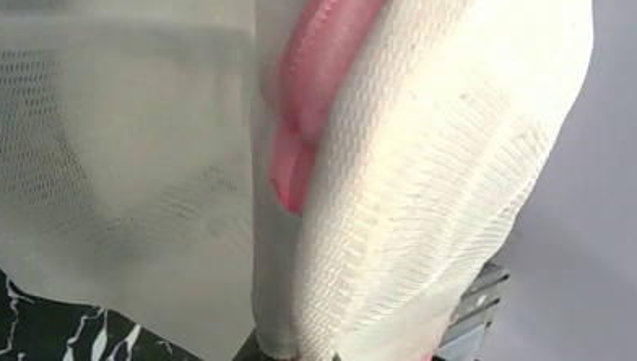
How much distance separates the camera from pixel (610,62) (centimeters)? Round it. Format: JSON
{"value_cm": 70}
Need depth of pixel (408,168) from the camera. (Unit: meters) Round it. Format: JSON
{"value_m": 0.12}
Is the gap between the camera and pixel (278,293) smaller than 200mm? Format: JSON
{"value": true}
